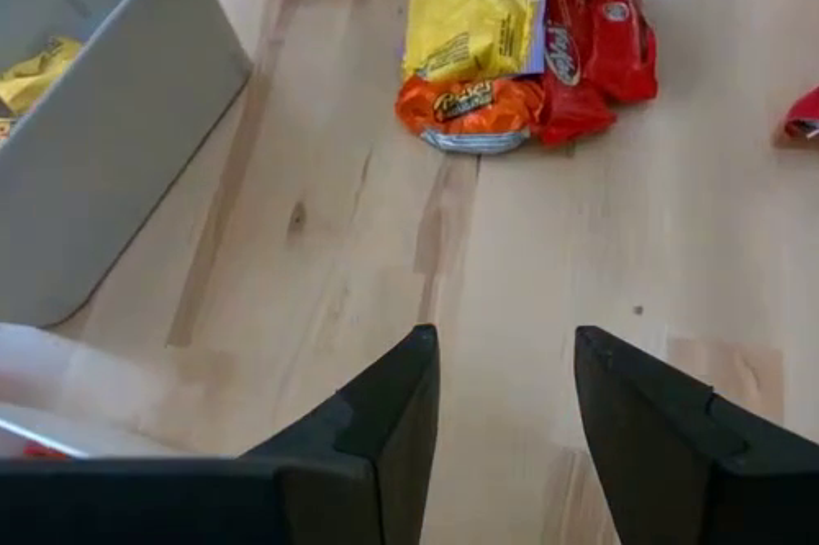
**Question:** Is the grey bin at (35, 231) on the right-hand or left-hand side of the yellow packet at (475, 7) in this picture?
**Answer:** left

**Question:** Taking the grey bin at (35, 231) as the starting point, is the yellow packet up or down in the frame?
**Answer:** up

